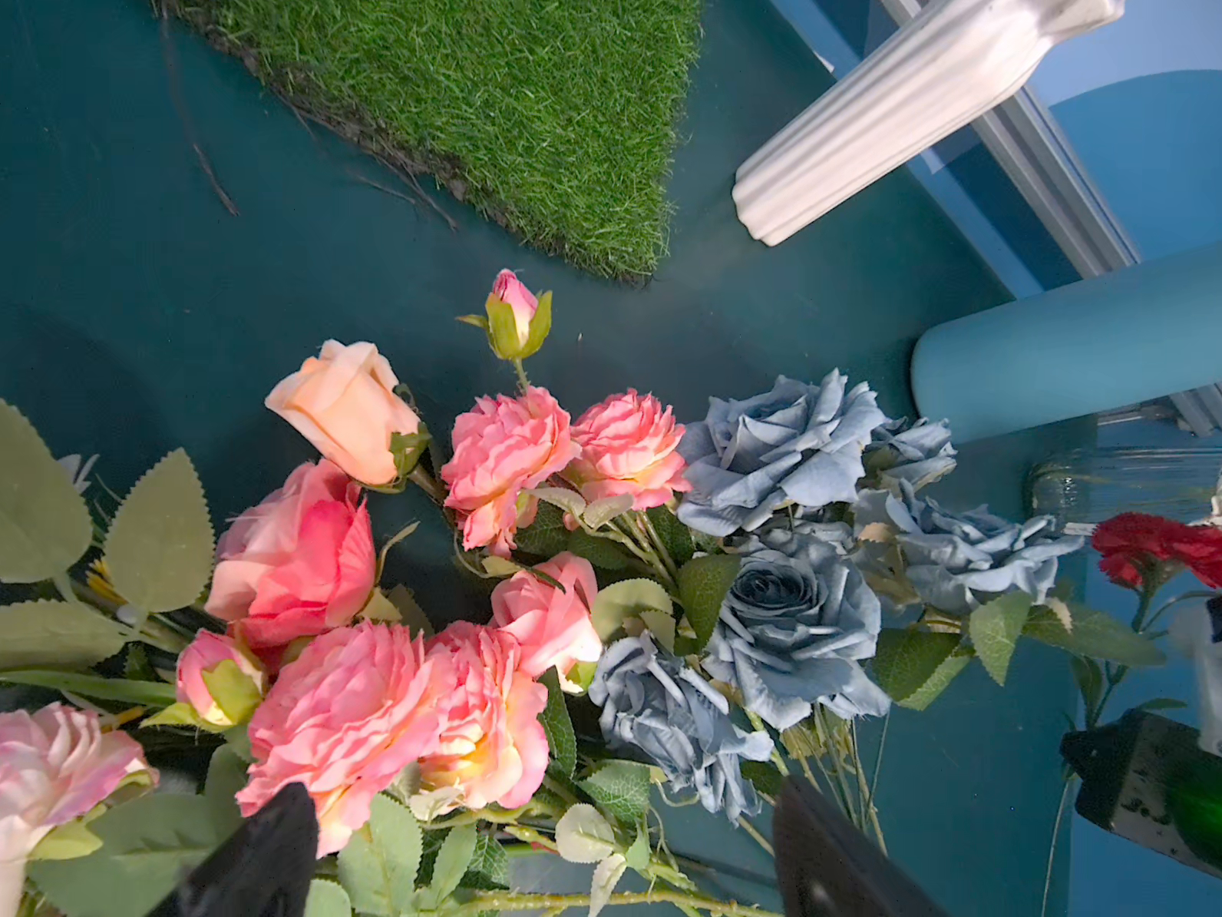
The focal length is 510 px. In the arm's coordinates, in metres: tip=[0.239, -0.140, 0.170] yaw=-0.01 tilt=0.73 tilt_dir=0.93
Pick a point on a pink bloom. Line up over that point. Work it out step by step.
Pink bloom: pixel (514, 445)
Where the gripper would land: (422, 682)
Offset right in the image ~ 0.035 m
Offset up in the image ~ 0.077 m
Image right, in the arm's axes = (cos(yaw), sin(yaw)) = (cos(-0.01), sin(-0.01)) = (1.000, -0.010)
Image up, in the arm's axes = (-sin(yaw), cos(yaw)) = (0.010, 1.000)
Move = offset right * image right + offset up * image up = 0.035 * (1.000, -0.010) + 0.077 * (0.010, 1.000) = (0.036, 0.077) m
Target = tip + move = (0.239, -0.140) + (0.036, 0.077) = (0.275, -0.063) m
Distance to move = sqrt(0.036**2 + 0.077**2) = 0.085 m
Lined up before moving (within 0.02 m)? 0.085 >= 0.02, so no
